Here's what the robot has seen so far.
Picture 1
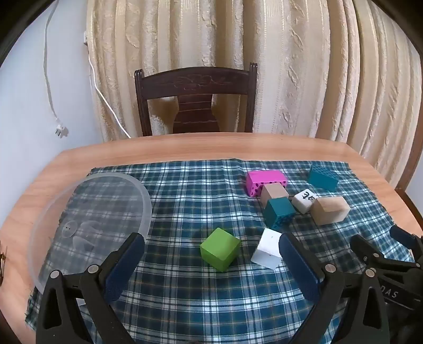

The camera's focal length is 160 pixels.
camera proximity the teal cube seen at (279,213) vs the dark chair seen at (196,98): teal cube
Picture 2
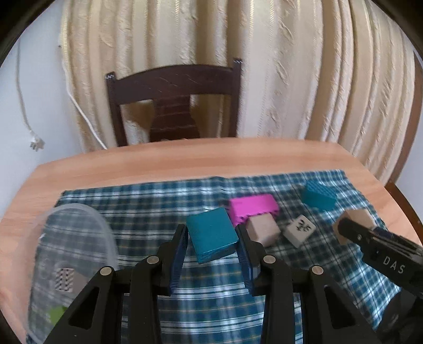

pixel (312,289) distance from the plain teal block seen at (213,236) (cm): 7.0
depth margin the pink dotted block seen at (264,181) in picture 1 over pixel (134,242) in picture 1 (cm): 14.5
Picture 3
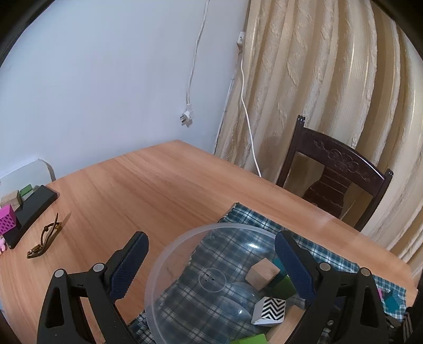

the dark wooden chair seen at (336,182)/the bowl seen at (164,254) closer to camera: bowl
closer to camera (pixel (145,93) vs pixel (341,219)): pixel (145,93)
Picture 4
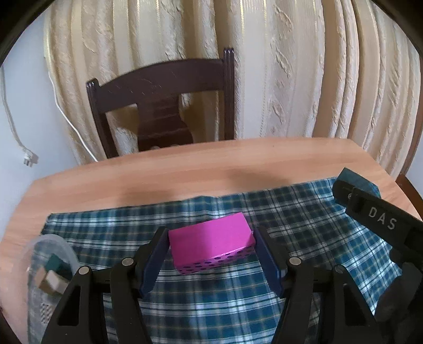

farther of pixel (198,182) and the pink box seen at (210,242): pixel (198,182)
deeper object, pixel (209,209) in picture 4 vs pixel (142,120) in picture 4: pixel (142,120) in picture 4
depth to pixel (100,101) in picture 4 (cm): 33.9
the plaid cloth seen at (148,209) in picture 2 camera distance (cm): 22.2
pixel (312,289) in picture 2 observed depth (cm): 4.7
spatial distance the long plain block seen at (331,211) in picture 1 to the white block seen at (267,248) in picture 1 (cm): 11.8
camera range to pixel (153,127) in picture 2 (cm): 45.4
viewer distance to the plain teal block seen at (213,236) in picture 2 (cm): 10.1
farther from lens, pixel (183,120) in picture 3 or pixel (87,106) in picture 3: pixel (183,120) in picture 3
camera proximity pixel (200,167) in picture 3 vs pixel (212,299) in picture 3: pixel (212,299) in picture 3
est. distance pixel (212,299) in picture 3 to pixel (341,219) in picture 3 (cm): 65.1
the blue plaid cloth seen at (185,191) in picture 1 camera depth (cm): 25.4
